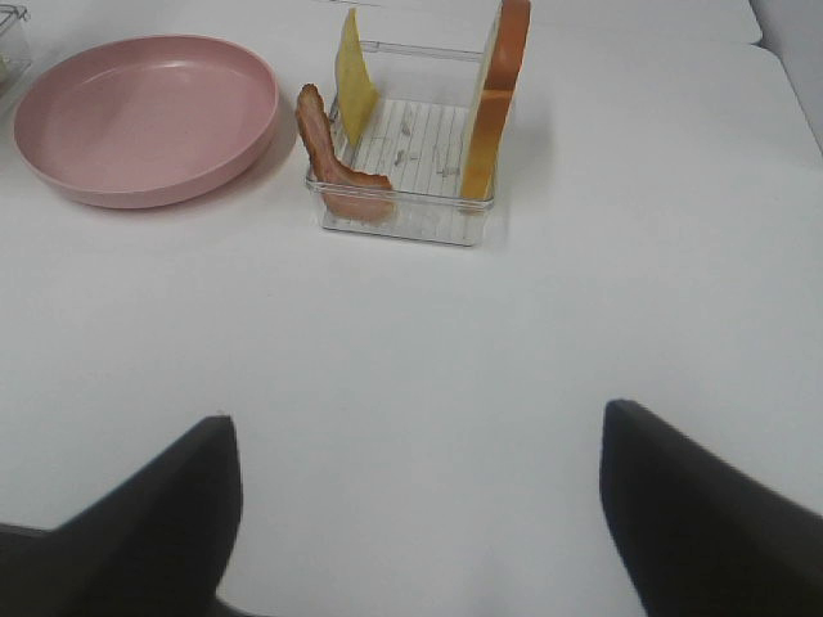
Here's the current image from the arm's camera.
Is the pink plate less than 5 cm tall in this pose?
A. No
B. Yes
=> B. Yes
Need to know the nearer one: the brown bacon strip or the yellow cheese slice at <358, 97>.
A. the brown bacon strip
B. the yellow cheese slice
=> A. the brown bacon strip
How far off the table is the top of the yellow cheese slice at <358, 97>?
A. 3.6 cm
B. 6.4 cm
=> B. 6.4 cm
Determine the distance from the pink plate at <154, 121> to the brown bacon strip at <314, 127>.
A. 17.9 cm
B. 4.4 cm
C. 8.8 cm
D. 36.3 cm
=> A. 17.9 cm
